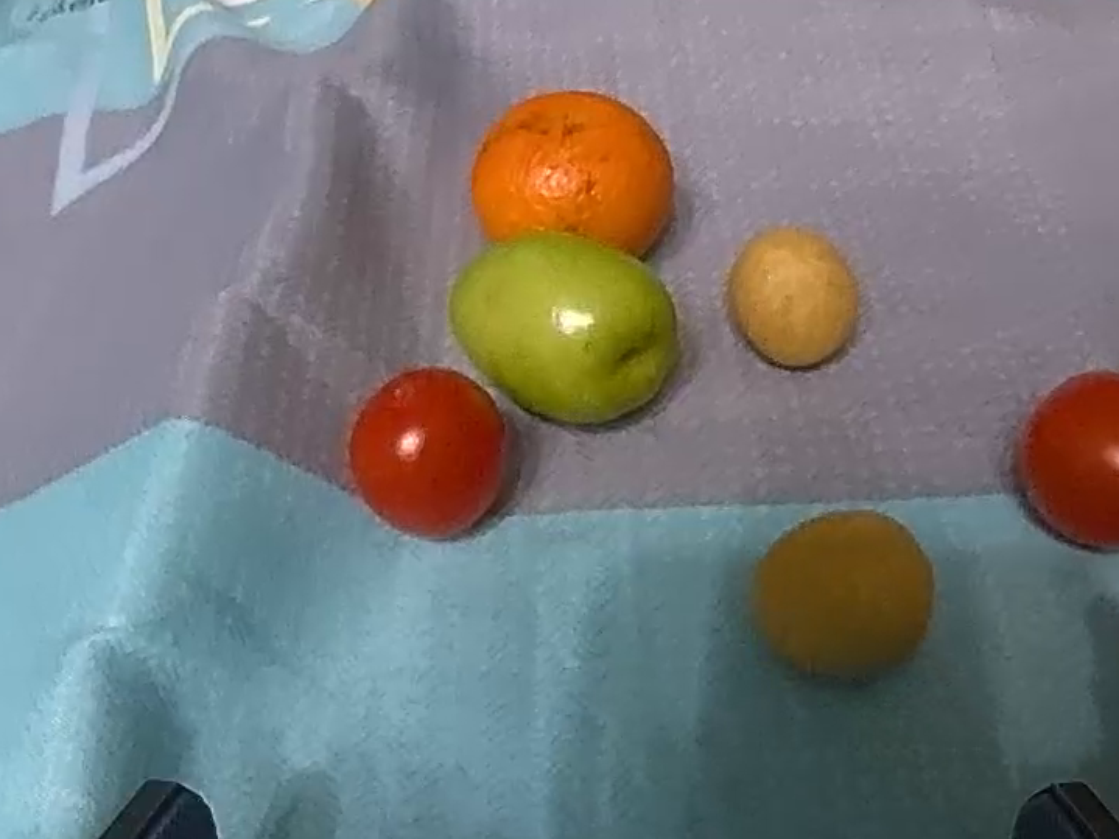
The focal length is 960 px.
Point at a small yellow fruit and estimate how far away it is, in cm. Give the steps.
Position in the image: (841, 593)
Endpoints: (752, 596), (933, 596)
Size in the image = 933 - 752 = 181 px
Physical size ≈ 2.7 cm
Distance = focal length · physical size / size in the image = 960 · 2.7 / 181 = 14.3 cm
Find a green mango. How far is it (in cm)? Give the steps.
Position in the image: (556, 318)
Endpoints: (485, 250), (653, 398)
Size in the image = √((653 - 485)² + (398 - 250)²) = 224 px
Physical size ≈ 4.1 cm
Distance = focal length · physical size / size in the image = 960 · 4.1 / 224 = 17.6 cm
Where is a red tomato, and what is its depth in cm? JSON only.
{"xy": [1108, 459], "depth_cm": 14.2}
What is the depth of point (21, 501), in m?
0.16
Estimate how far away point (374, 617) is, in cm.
15.2
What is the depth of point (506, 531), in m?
0.17
